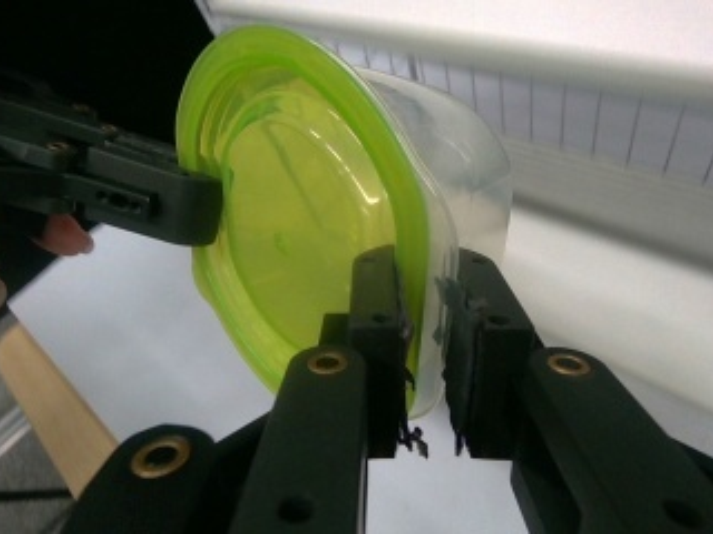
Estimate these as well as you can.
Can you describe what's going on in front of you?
My black gripper jaws are closed around the rim of a clear plastic container with a green lid, while another black gripper reaches in from the left. A white surface lies below, and part of a person's hand shows at the left edge.

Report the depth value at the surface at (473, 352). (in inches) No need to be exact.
3 inches

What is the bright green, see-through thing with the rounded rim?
It's the plastic lid of a food storage container.

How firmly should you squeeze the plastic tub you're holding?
Gently, so the thin plastic doesn't bend.

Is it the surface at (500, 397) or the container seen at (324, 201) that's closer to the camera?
the surface at (500, 397)

